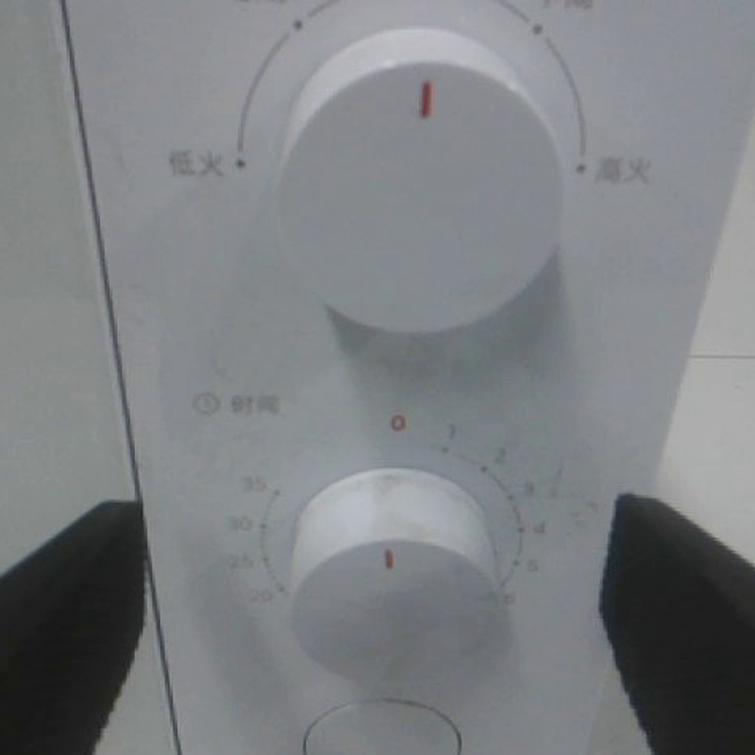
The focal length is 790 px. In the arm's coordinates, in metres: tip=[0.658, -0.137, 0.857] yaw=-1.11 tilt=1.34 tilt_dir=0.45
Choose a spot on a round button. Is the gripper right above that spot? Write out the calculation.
Round button: at (379, 738)
Going straight down, the gripper lands at: (370, 642)
Gap right in the image ≈ 0.005 m
Gap up in the image ≈ 0.017 m (measured parallel to the ground, though from here the point appears below the landing spot)
Image right, in the arm's axes = (cos(yaw), sin(yaw)) = (cos(-1.11), sin(-1.11)) = (0.445, -0.896)
Image up, in the arm's axes = (-sin(yaw), cos(yaw)) = (0.896, 0.445)
Move = gap right · image right + gap up · image up = 0.005 · (0.445, -0.896) + 0.017 · (0.896, 0.445) = (0.017, 0.003) m
Target = tip + move = (0.658, -0.137) + (0.017, 0.003) = (0.675, -0.134) m
Distance to move = √(0.017² + 0.003²) = 0.017 m
Lined up (within 0.02 m)? 0.017 < 0.02, so yes
